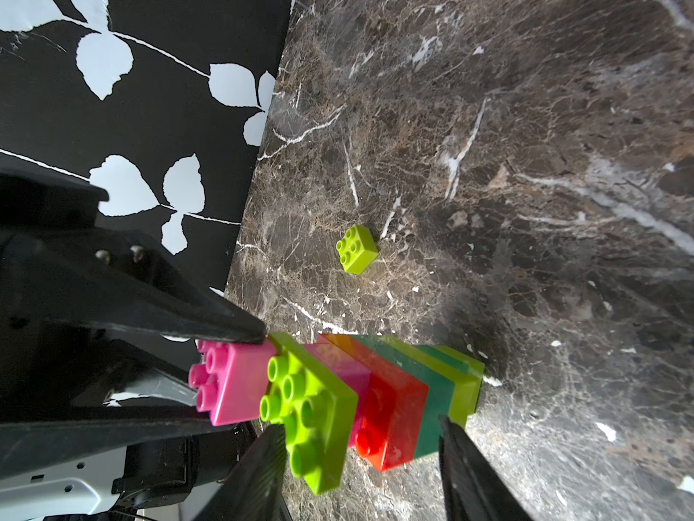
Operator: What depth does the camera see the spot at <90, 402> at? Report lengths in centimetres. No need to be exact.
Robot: 12 cm.
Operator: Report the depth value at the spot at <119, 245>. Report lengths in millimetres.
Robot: 125 mm.
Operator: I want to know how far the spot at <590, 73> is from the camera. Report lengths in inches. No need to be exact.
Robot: 6 in.
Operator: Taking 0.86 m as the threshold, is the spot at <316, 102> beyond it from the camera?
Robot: No.
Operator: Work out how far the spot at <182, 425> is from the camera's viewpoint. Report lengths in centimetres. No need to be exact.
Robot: 12 cm.
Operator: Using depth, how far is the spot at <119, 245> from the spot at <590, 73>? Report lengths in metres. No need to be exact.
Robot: 0.25 m.
